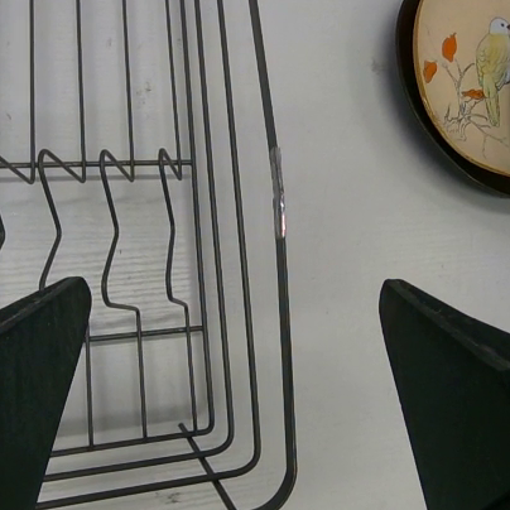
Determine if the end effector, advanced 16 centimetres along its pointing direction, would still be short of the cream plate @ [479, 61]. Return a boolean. True
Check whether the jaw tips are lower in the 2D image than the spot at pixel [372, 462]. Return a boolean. False.
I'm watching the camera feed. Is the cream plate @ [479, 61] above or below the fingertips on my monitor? Above.
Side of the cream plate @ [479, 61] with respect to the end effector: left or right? Right.
